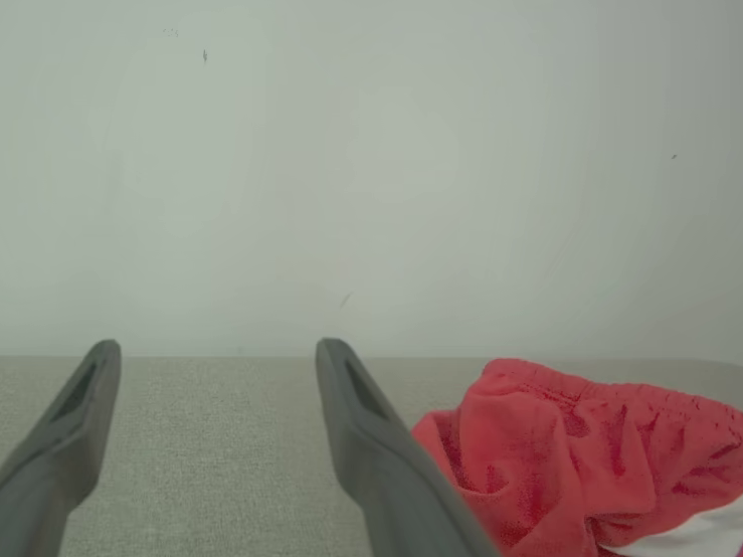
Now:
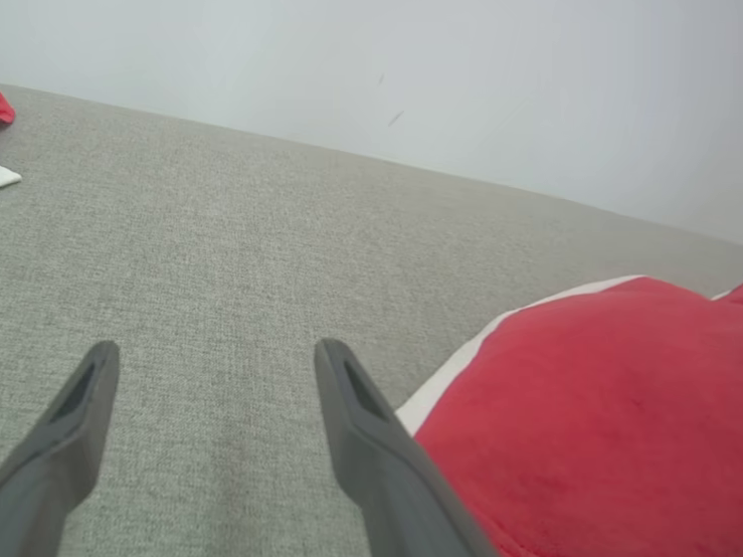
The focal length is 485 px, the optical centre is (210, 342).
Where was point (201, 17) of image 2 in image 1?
[142, 251]
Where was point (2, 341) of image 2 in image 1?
out of view
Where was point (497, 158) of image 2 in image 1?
[446, 319]
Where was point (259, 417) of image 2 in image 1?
out of view
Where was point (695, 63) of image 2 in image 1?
[603, 207]
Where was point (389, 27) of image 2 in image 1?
[317, 231]
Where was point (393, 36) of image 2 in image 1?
[323, 238]
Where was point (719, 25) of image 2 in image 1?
[615, 173]
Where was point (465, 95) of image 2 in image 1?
[401, 273]
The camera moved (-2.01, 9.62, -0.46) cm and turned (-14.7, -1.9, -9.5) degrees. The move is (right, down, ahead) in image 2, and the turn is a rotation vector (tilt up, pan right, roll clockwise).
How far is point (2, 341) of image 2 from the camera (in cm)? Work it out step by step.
Same point in image 1: out of view, so can't triangulate
Estimated depth: about 17.5 cm
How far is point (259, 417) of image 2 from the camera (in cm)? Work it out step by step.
Same point in image 1: out of view, so can't triangulate
Estimated depth: about 17.2 cm
